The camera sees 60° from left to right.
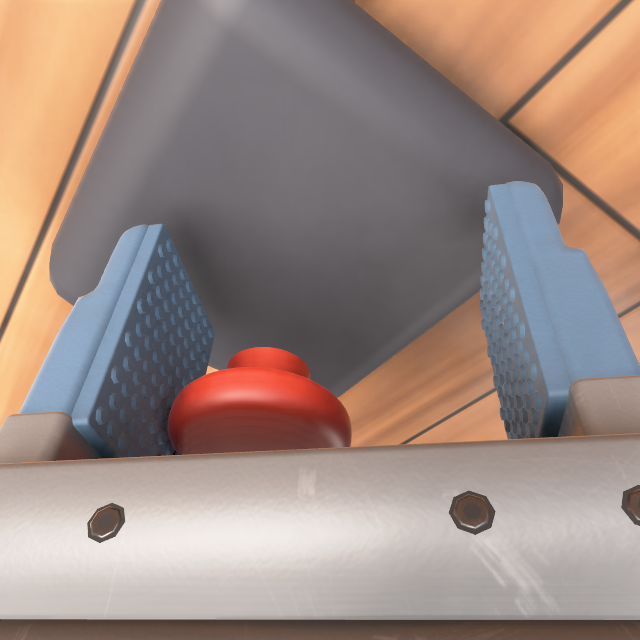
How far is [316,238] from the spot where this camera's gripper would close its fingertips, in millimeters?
13

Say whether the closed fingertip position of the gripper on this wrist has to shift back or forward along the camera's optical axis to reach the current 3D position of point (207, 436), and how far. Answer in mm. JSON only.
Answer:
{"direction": "back", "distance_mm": 23}

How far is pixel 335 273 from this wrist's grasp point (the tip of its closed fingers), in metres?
0.018

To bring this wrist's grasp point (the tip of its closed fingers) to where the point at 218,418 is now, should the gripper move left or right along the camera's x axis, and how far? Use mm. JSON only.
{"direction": "left", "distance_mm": 22}

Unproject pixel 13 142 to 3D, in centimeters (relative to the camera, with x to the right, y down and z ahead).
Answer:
(-8.8, -5.1, 15.8)

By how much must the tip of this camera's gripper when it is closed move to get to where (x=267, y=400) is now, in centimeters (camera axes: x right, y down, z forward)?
(-1.2, 2.7, -3.1)

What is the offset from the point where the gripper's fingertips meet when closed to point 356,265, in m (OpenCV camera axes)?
(0.007, -0.002, 0.016)

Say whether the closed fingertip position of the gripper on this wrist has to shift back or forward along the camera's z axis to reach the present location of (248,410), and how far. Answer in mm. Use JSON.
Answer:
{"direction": "back", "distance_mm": 30}

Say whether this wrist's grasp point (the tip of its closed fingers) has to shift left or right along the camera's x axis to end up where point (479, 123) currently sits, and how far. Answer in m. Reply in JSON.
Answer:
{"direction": "right", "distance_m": 0.033}

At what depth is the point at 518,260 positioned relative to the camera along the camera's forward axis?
3.75 inches

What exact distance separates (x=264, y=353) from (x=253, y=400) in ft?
0.064

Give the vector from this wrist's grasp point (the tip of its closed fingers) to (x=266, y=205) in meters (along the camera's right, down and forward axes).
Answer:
(-0.016, -0.016, 0.003)

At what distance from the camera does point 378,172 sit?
0.125 meters

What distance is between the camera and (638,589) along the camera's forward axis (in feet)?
0.172

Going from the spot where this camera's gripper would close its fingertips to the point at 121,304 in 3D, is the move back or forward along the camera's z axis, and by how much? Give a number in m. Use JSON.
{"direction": "back", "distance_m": 0.025}

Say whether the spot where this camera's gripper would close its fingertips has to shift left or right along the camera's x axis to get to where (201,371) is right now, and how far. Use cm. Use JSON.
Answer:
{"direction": "left", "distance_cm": 3.2}

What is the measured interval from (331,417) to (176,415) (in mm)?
30

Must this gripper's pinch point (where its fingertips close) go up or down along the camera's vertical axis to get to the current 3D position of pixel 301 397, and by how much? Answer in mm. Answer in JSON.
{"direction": "down", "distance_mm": 26}

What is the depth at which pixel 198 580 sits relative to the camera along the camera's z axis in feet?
0.198

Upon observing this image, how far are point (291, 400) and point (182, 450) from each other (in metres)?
0.029
